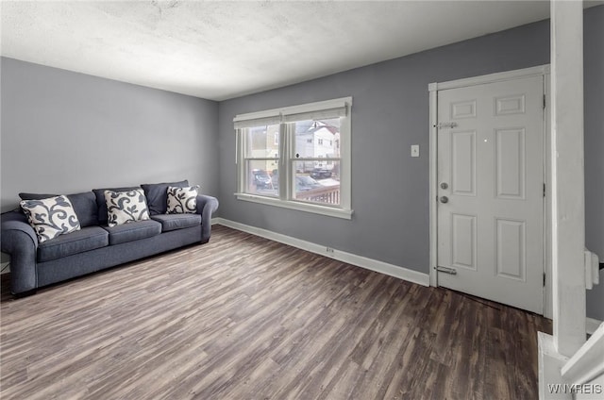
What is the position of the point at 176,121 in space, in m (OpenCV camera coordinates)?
(-2.13, -1.33, 4.64)

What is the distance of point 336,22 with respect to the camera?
229cm

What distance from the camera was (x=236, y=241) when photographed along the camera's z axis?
14.3 feet

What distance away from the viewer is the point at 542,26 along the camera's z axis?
7.22ft

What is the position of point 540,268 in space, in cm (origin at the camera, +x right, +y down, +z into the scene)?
(199, 57, 230)

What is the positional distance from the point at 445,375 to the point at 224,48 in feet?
10.8

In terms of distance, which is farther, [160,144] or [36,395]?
[160,144]

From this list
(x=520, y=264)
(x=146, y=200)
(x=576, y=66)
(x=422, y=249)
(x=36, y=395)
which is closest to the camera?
(x=576, y=66)

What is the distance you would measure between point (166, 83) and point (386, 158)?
335cm

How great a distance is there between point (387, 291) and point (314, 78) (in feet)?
9.23

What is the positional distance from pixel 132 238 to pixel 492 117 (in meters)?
4.01

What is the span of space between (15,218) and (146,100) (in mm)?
2286

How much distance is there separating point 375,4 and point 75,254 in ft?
12.0

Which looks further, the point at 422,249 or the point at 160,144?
the point at 160,144

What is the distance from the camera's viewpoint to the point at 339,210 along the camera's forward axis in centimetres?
355

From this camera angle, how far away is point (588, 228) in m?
2.08

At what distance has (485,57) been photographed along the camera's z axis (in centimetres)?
246

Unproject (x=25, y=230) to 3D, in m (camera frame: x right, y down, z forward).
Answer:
(-2.59, 0.29, 2.58)

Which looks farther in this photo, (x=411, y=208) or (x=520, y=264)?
(x=411, y=208)

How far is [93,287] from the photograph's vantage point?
2.81 metres

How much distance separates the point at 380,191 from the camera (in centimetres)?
319

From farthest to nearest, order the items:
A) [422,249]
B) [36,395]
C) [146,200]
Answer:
[146,200] > [422,249] > [36,395]

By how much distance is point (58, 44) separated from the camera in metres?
2.72
